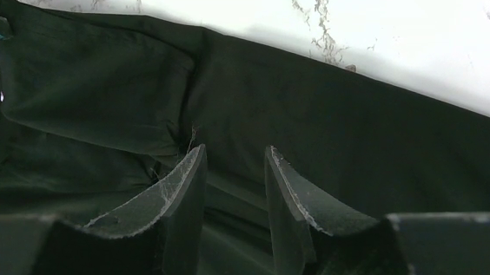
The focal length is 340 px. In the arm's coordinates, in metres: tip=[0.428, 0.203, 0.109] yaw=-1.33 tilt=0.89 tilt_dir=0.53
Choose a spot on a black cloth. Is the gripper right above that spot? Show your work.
Black cloth: pixel (310, 117)
Going straight down, the gripper lands at: (279, 135)
Gap right in the image ~ 0.022 m
Gap up in the image ~ 0.012 m
Image right, in the arm's axes = (cos(yaw), sin(yaw)) = (cos(-1.33), sin(-1.33)) = (0.238, -0.971)
Image up, in the arm's axes = (-sin(yaw), cos(yaw)) = (0.971, 0.238)
Move = gap right * image right + gap up * image up = 0.022 * (0.238, -0.971) + 0.012 * (0.971, 0.238) = (0.017, -0.019) m
Target = tip + move = (0.428, 0.203) + (0.017, -0.019) = (0.445, 0.184) m
Length of the move = sqrt(0.017**2 + (-0.019)**2) = 0.025 m
Lined up (within 0.02 m)? 0.025 >= 0.02, so no
